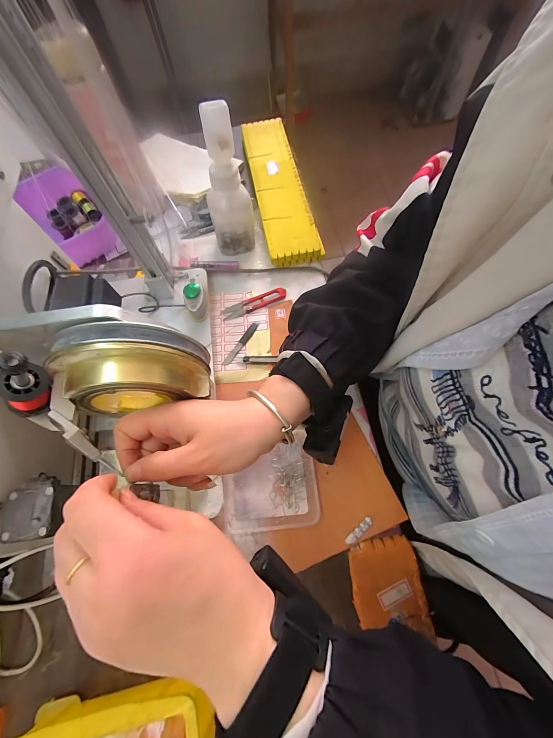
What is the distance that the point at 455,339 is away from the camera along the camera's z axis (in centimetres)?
20.5

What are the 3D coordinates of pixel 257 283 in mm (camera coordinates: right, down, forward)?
(-30, -135, 452)

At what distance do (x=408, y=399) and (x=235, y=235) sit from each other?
347mm

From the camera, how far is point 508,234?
179mm

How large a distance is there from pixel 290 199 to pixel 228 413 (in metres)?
0.417

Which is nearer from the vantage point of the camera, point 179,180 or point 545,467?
point 545,467

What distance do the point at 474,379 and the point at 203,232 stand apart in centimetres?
47.0

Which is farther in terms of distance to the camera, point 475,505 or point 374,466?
point 374,466

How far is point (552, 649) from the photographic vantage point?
0.495 ft

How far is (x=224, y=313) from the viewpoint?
43.1 centimetres

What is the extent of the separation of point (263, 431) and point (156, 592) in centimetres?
11.4

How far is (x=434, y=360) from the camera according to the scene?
0.221m

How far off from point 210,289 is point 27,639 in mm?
459

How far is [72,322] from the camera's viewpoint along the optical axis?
195 millimetres

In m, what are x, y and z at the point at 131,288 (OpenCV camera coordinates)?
(-0.224, -0.124, 0.444)

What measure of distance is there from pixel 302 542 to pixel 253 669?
177 mm

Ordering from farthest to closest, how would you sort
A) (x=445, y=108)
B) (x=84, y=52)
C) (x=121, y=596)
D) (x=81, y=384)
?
1. (x=445, y=108)
2. (x=84, y=52)
3. (x=81, y=384)
4. (x=121, y=596)

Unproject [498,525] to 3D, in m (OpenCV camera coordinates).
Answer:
(0.142, 0.100, 0.184)

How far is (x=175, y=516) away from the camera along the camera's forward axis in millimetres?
186

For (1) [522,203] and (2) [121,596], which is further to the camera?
(1) [522,203]

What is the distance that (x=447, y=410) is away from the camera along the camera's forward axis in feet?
0.727

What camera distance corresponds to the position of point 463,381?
203 millimetres

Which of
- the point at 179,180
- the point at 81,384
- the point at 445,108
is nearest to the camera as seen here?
the point at 81,384
